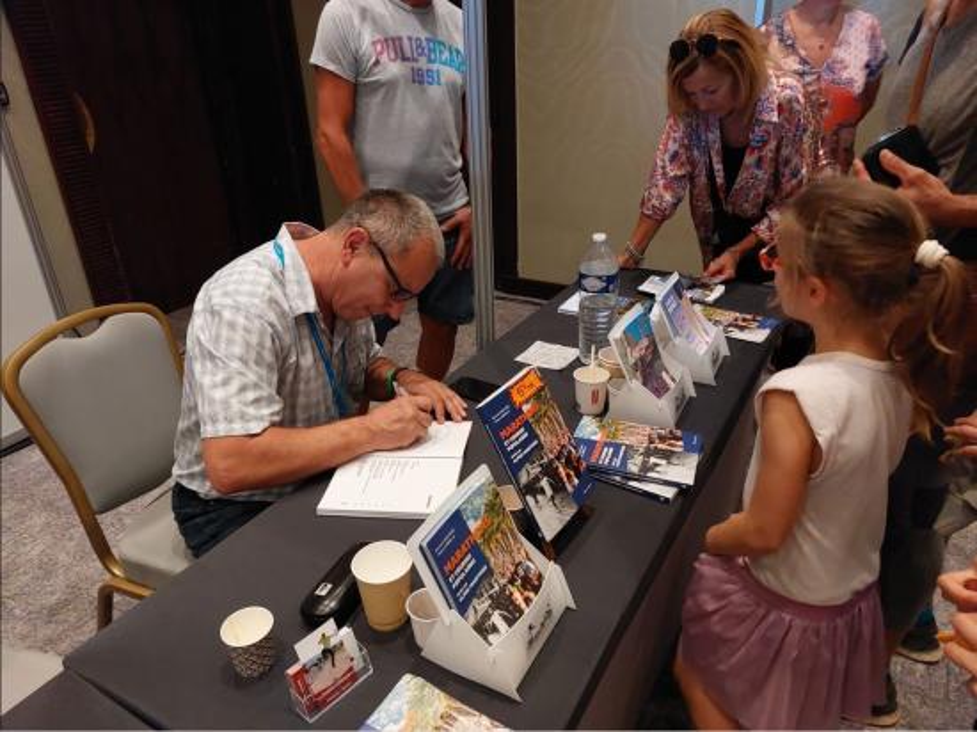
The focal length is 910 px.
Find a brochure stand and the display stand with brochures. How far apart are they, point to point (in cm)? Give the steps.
Brochure stand: pixel (505, 649), depth ≈ 101.7 cm
Display stand with brochures: pixel (468, 574), depth ≈ 103.3 cm
Offset across the image ≈ 9.1 cm
Depth offset = 103.3 − 101.7 = 1.6 cm
Distance = √(offset across the image² + depth offset²) = √(9.1² + 1.6²) = 9.2 cm
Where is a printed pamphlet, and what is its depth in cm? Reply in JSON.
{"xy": [482, 558], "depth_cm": 105.6}
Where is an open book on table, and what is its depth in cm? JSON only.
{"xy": [400, 477], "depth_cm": 138.2}
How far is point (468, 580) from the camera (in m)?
1.031
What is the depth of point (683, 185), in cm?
223.4
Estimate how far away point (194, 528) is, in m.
1.544
